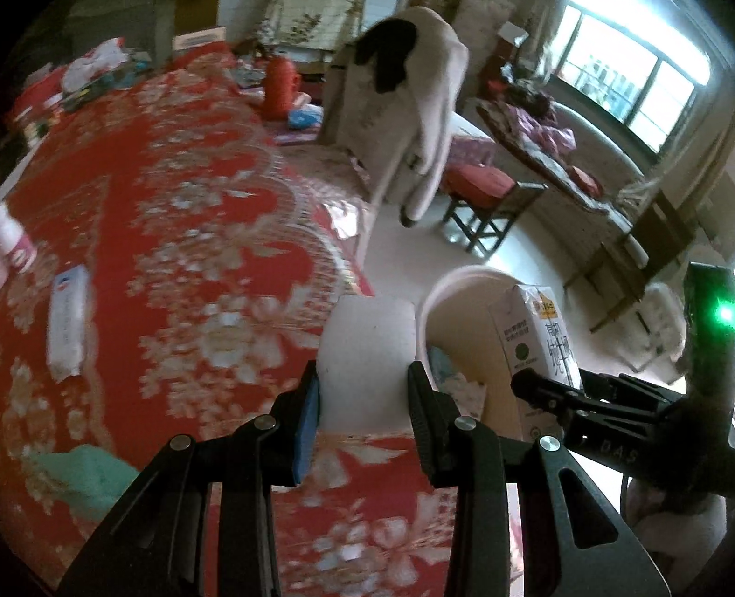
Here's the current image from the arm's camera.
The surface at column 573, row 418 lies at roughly 10.1 cm from the camera.
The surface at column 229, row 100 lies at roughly 46.7 cm from the camera.
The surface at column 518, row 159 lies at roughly 183.0 cm from the camera.
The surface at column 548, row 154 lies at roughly 180.8 cm from the camera.
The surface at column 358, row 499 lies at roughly 16.7 cm from the camera.
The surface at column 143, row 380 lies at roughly 17.4 cm from the camera.
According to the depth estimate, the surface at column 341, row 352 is 11.5 cm from the camera.
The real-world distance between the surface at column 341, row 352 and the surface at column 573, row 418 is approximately 11.4 cm.
